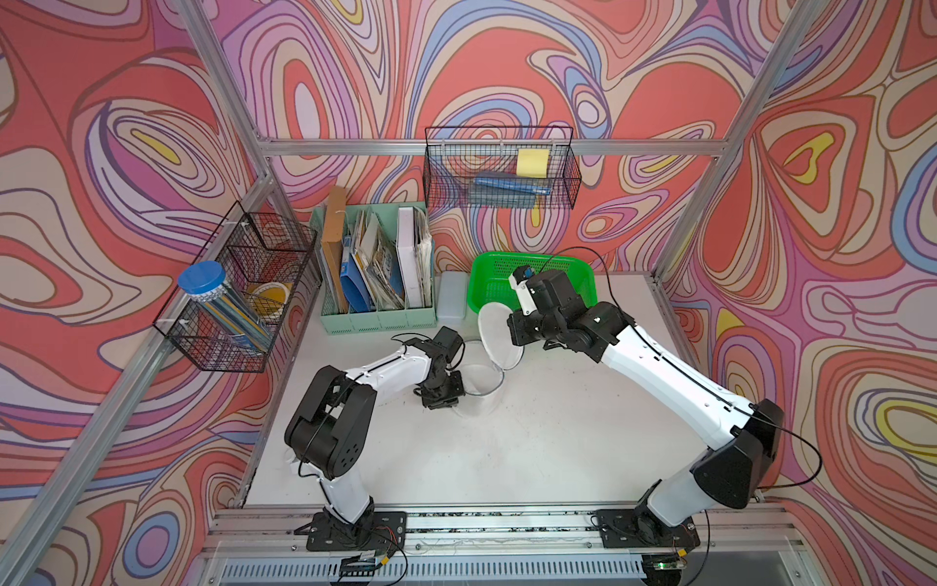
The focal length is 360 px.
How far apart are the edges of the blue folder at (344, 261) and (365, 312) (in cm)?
16.0
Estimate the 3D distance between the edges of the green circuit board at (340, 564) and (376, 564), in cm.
7.9
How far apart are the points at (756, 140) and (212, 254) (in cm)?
124.5
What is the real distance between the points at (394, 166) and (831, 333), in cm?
102.2
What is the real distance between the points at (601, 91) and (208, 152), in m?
0.890
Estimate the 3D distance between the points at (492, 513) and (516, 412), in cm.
23.6
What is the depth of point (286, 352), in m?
1.071
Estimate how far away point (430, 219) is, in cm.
110.4
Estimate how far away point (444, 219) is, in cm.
110.7
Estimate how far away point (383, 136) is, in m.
0.913
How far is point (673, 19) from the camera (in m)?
0.738
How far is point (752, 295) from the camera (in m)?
0.846
